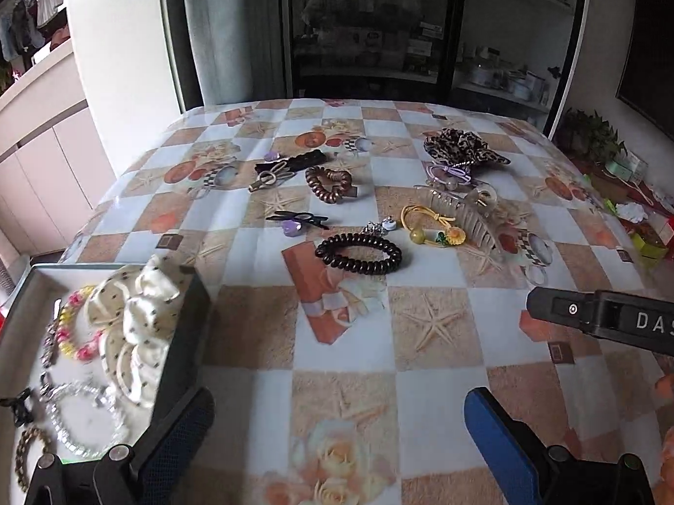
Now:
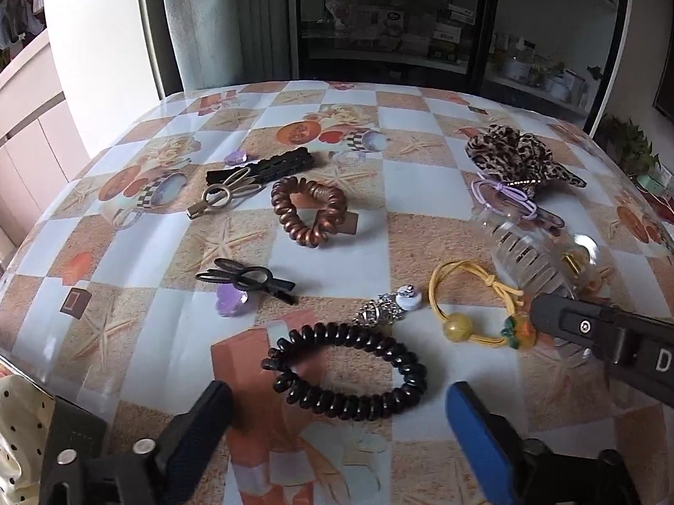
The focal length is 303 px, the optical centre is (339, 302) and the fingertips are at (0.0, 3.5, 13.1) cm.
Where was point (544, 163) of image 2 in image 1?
[477, 150]
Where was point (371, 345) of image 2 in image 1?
[371, 242]
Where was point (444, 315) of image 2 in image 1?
[409, 229]
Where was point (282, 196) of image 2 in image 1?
[312, 177]
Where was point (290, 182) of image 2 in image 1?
[316, 169]
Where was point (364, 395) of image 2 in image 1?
[370, 266]
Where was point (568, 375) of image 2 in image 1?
[492, 263]
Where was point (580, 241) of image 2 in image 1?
[505, 197]
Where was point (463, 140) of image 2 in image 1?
[423, 140]
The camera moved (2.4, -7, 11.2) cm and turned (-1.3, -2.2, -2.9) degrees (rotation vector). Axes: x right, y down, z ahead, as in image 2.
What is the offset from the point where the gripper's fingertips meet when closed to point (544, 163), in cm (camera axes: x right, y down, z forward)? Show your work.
Same point in image 1: (477, 150)
Lens distortion: too large to triangulate
Estimated depth ~ 18.1 cm
Right of the camera ~ 16.4 cm
Down from the camera ~ -11.1 cm
Offset = (right, down, depth) - fingertips = (16.4, -11.1, 18.1) - (0.0, 3.5, 13.1) = (16.4, -14.6, 5.0) cm
Between the fingers? no
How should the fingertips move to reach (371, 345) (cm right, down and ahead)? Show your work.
Same point in image 1: (371, 242)
Lens distortion: small
With the camera's turn undone = (371, 242) rotated by (1.3, 2.2, 2.9) degrees = (386, 237)
Parallax in y = 237 - 345 = -108 px
Pixels from centre = 237 - 302 = -65 px
Depth = (focal length * move down - pixels from centre * move ahead) / parallax = (303 * (-7) - (-65) * 11.2) / (-108) = (-2121 - (-728)) / (-108) = -1393 / (-108) = 12.9 cm
Right of the camera = (x - centre x) * depth / focal length = (371 - 339) * 12.9 / 303 = 1.4 cm
Down from the camera = (y - centre y) * depth / focal length = (345 - 302) * 12.9 / 303 = 1.8 cm
Offset = (right, down, depth) - fingertips = (1.4, 1.8, 12.9) - (0.0, 3.5, 13.1) = (1.4, -1.7, -0.2) cm
Between the fingers? maybe
